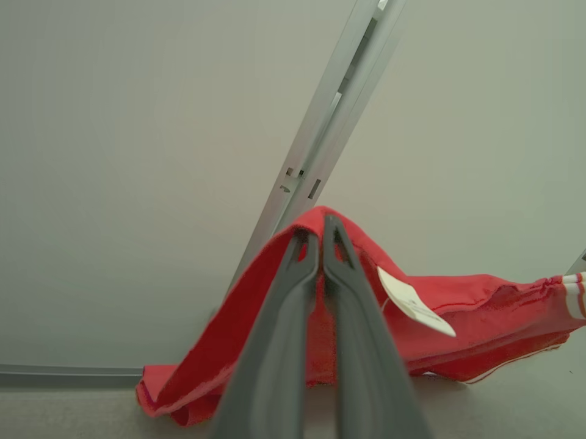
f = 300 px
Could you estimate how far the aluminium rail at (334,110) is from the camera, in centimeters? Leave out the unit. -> 42
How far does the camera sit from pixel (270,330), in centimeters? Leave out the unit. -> 6
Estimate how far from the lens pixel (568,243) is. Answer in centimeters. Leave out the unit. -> 77
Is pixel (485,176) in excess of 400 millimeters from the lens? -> Yes
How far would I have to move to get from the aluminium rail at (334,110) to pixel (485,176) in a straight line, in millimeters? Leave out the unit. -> 357
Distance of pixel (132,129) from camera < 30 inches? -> Yes
